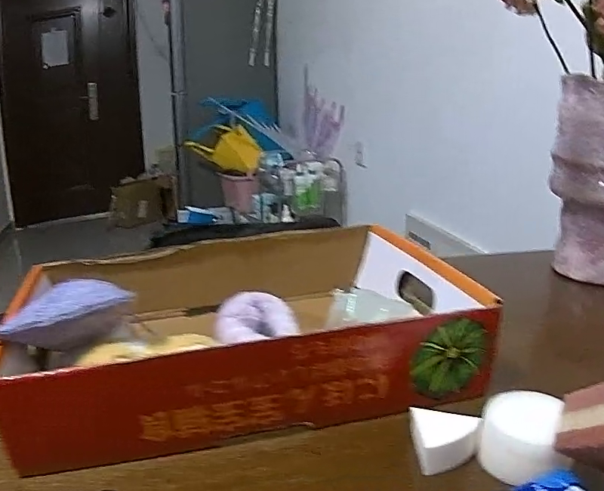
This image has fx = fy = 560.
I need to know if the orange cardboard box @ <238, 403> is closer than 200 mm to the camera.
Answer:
No
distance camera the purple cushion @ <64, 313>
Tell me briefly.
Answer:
Roughly 326 mm.
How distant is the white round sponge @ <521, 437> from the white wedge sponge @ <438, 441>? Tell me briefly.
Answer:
Close to 48 mm.
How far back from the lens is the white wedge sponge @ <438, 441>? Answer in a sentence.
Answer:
It's about 297 mm away.
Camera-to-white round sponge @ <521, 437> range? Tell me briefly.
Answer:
Looks like 280 mm.
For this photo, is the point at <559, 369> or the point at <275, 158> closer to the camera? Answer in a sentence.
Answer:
The point at <559, 369> is the nearer one.
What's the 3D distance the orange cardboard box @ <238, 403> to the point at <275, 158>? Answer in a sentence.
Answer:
That's roughly 2166 mm.
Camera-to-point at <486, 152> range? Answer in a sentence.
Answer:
That's 1231 mm.
